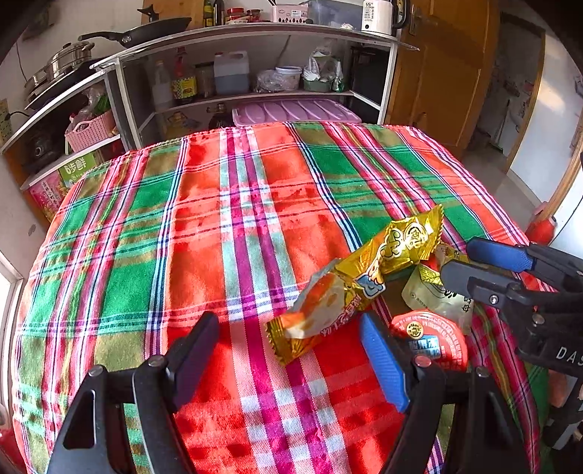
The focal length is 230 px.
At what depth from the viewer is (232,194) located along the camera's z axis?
188mm

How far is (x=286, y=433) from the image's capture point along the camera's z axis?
0.077 m

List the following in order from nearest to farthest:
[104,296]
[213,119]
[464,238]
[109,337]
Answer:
[109,337], [104,296], [464,238], [213,119]

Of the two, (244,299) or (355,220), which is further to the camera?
(355,220)

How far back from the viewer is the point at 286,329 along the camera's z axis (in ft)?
0.322

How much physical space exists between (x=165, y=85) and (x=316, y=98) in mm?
738

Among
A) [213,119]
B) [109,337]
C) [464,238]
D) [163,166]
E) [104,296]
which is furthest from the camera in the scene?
[213,119]

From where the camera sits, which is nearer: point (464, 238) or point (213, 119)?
point (464, 238)

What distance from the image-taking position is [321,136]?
0.271m

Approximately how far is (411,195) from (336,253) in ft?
0.388

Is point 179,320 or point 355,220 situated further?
point 355,220

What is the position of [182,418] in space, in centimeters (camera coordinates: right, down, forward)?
(-5.3, 8.7, 7.6)

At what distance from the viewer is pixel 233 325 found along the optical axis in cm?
11.6

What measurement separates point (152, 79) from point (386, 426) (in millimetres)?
1191

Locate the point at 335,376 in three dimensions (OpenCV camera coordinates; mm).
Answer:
(23, 69, 98)

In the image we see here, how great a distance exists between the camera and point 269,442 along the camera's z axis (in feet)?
0.243

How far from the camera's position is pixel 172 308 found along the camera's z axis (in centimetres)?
11.9

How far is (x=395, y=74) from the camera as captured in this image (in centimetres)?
81.7

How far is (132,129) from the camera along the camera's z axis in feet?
2.032

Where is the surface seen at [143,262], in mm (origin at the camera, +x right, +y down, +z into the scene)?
(-108, 17, 143)

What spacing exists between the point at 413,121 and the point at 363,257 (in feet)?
4.135

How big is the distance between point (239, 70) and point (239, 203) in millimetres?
970

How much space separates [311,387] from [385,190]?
183 mm
